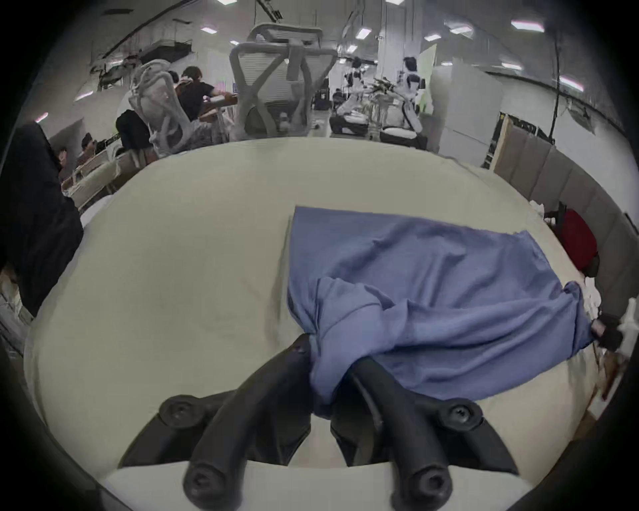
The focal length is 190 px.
Question: does the camera sit more than 8 cm from point [459, 283]
True or false?
Answer: true

Question: Looking at this photo, is point [308, 271] or point [405, 378] farther from where the picture was taken?
Answer: Point [308, 271] is the farther one.

Question: Judging from the image, how far is point [192, 339] from point [405, 378]?
Answer: 19.4 cm or so.

Question: What's the camera's distance to point [268, 214]?
Answer: Depth: 29.8 cm.

Question: Looking at this photo, what's the depth of point [350, 118]?
Answer: That's 272.4 cm.

Question: What's the distance to point [429, 262] from the camera position?
Answer: Approximately 20.3 cm.

Question: Can you tell how far point [192, 339] is from the camera?
Answer: That's 14.8 cm.

